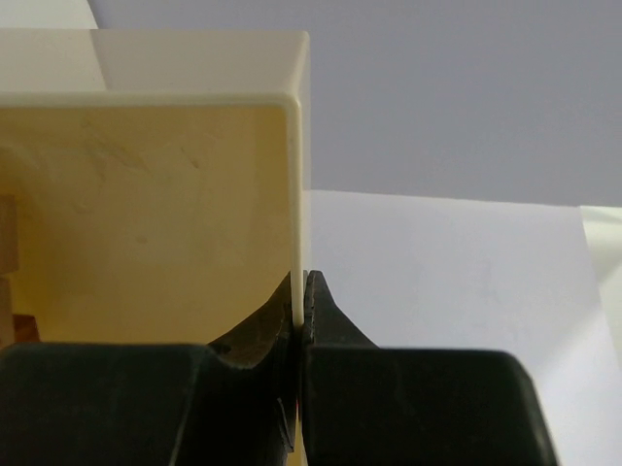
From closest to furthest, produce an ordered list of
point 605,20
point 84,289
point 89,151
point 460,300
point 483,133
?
point 89,151
point 84,289
point 605,20
point 483,133
point 460,300

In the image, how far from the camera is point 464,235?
724mm

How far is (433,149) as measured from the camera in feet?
1.985

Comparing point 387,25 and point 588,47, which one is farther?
point 588,47

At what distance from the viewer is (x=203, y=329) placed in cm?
19.3

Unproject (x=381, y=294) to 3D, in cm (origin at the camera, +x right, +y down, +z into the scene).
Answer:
(10.8, 11.0, 66.3)

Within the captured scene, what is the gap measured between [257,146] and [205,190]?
0.030 m

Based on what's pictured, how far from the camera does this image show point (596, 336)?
26.62 inches

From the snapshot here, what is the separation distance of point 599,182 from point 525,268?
8.09 inches

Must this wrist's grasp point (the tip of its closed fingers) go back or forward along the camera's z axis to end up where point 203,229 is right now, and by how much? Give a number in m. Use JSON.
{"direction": "forward", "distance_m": 0.020}

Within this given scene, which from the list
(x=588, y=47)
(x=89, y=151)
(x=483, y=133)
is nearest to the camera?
(x=89, y=151)

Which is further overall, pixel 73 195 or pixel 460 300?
pixel 460 300

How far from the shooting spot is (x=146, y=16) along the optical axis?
1.258ft

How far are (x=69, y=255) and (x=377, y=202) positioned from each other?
1.986ft

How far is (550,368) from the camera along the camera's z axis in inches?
25.48

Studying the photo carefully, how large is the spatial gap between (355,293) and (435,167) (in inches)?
10.08

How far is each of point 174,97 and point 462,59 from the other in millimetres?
451

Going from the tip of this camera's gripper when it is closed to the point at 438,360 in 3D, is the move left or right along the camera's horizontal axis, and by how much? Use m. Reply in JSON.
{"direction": "right", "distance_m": 0.016}

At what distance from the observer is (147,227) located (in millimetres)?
167

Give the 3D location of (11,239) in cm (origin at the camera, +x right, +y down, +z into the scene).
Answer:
(-13.2, 0.4, 16.2)

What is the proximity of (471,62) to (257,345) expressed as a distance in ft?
1.570

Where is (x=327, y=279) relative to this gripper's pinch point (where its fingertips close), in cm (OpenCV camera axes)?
(1.9, 6.4, 51.0)

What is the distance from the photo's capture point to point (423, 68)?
1.504 ft

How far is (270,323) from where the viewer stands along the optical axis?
3.57 inches

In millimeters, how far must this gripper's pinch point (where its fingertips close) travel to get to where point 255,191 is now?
43

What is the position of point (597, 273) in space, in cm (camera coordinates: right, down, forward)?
(54.5, 8.3, 74.0)

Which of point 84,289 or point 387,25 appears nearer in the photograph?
point 84,289
